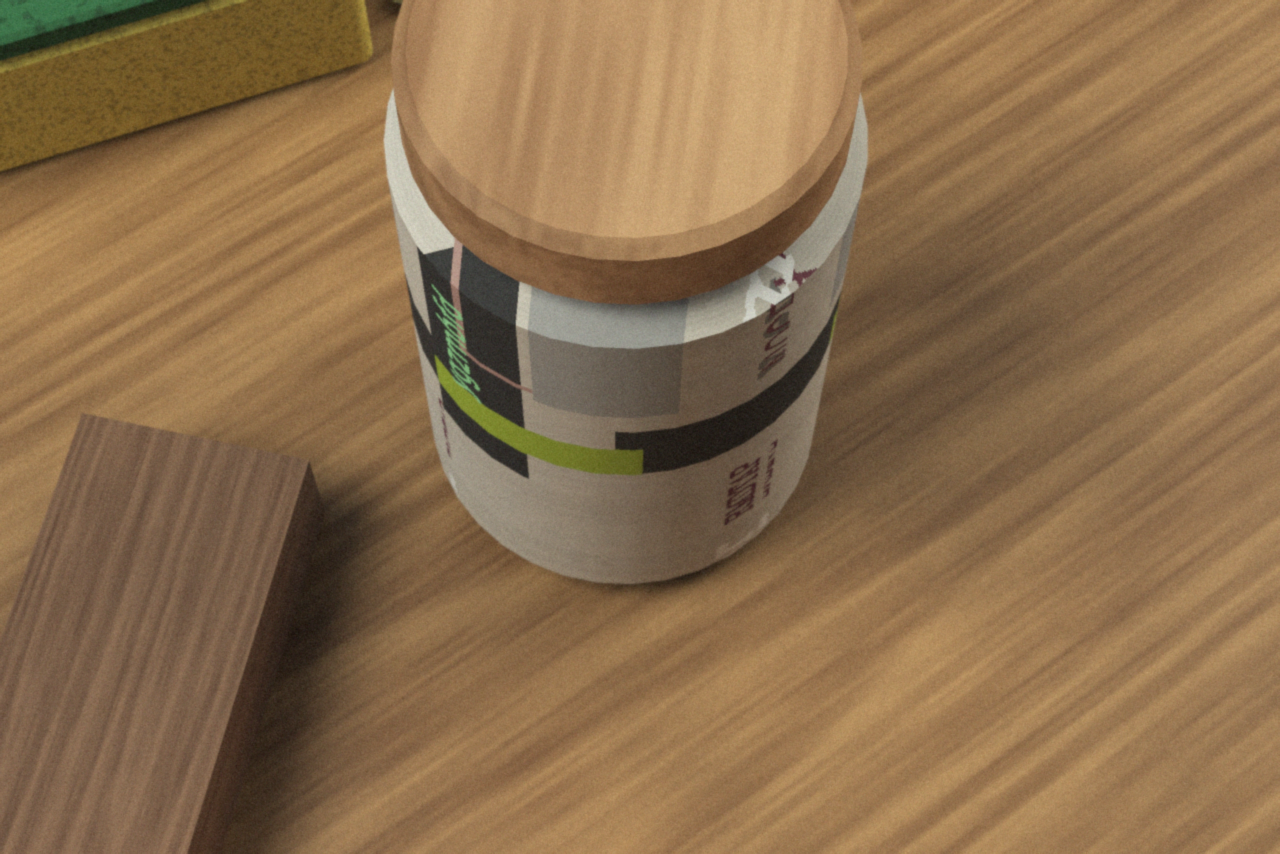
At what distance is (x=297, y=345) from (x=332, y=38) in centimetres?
5.6

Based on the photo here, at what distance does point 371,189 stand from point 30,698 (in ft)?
0.368

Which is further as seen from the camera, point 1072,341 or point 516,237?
point 1072,341

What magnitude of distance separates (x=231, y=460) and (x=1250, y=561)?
166mm

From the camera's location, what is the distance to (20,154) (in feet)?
1.260

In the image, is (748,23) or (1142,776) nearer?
(748,23)

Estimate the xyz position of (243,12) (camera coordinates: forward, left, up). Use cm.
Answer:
(37.2, 6.7, 7.1)

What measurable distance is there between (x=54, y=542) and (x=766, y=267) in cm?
12.8

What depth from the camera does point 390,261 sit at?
382mm

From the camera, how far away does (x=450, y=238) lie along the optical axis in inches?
10.92

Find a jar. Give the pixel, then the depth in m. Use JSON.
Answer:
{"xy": [625, 261], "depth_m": 0.260}

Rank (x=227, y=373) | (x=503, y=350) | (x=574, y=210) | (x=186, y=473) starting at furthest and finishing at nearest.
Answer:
(x=227, y=373), (x=186, y=473), (x=503, y=350), (x=574, y=210)

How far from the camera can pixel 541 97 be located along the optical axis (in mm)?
267

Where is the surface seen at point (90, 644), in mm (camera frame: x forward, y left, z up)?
(329, 83, -33)

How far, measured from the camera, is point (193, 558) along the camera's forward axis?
335 mm

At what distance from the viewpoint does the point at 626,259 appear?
0.851 ft

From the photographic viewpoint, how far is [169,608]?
332 millimetres

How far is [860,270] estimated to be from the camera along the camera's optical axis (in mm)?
382
